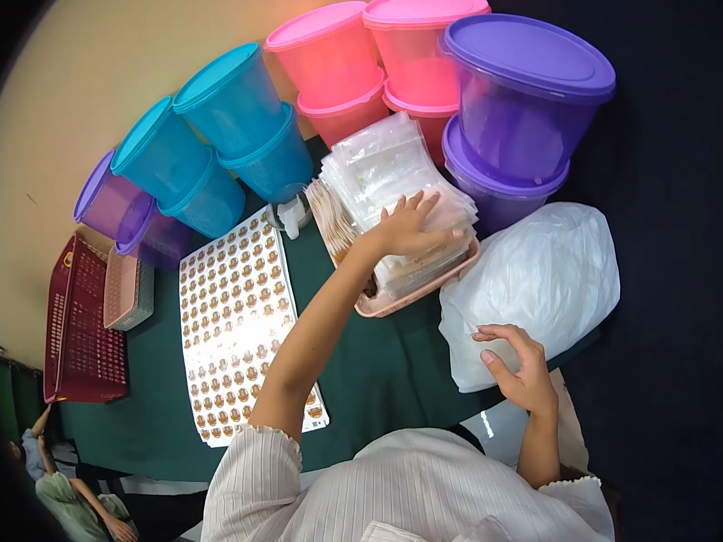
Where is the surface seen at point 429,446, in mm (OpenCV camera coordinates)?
(79, 220, 288)

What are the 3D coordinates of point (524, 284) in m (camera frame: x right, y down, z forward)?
(0.203, 0.019, 0.306)

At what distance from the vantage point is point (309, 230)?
1.980ft

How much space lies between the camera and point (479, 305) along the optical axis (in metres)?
0.34

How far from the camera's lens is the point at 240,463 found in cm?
18.5

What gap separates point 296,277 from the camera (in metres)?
0.57

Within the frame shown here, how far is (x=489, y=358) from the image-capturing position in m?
0.26

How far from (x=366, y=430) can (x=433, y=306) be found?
10.12 inches

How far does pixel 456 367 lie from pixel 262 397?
263mm

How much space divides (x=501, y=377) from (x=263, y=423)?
0.803 feet

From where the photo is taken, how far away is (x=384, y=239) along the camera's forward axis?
320mm

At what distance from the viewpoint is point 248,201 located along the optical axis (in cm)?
69.5

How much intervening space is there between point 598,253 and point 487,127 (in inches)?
9.84

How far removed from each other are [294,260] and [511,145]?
471 mm

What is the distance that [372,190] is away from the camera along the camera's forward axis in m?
0.44

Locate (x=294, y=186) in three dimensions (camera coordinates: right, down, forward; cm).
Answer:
(-16.3, -20.1, 63.1)

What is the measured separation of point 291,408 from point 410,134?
0.42m

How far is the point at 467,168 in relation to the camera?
35.2 centimetres
